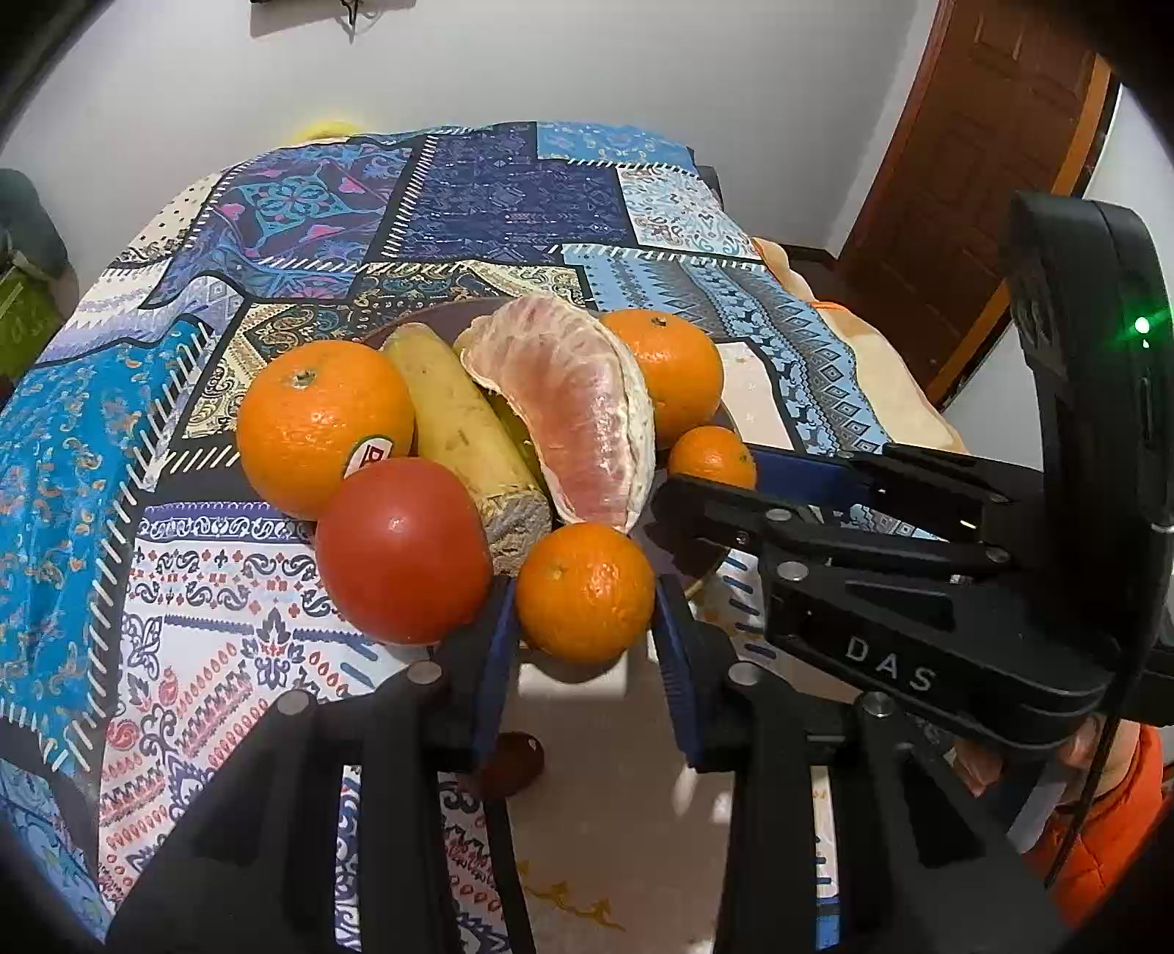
I'm about to grab the small tangerine. How wide is it in centimeters? Roughly is fine. Write numbers in words. -> four centimetres
